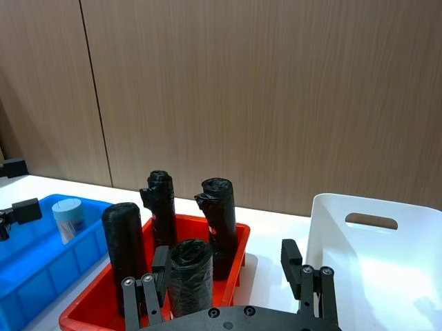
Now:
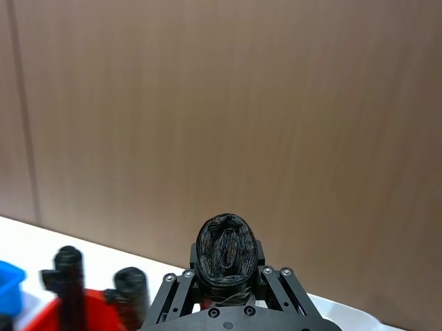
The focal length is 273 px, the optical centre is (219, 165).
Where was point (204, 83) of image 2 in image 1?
[253, 27]
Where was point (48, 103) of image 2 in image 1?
[115, 72]
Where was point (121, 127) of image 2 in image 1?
[180, 82]
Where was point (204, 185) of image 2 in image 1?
[259, 124]
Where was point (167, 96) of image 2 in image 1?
[220, 45]
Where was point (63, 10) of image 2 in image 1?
out of view
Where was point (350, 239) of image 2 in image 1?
[405, 155]
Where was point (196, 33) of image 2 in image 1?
out of view
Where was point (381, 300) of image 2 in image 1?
out of view
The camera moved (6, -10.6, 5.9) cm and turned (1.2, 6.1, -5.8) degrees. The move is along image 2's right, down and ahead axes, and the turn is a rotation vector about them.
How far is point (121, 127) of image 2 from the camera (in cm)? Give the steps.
In image 1: (180, 82)
Lens distortion: small
Without the rotation = (180, 82) rotated by (-1.2, -6.1, 5.8) degrees = (159, 82)
Shift in y = 82 - 127 = -45 px
Pixels from centre = 82 - 165 = -83 px
Depth = (focal length * move down - pixels from centre * move ahead) / shift = (273 * (-10.6) - (-83) * 5.9) / (-45) = (-2893.8 - (-489.7)) / (-45) = -2404.1 / (-45) = 53.4 cm
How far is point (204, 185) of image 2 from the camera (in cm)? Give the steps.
In image 1: (259, 124)
Lens distortion: small
Without the rotation = (259, 124) rotated by (-1.2, -6.1, 5.8) degrees = (233, 133)
Shift in y = 133 - 185 = -52 px
Pixels from centre = 133 - 165 = -32 px
Depth = (focal length * move down - pixels from centre * move ahead) / shift = (273 * (-10.6) - (-32) * 5.9) / (-52) = (-2893.8 - (-188.8)) / (-52) = -2705 / (-52) = 52.0 cm
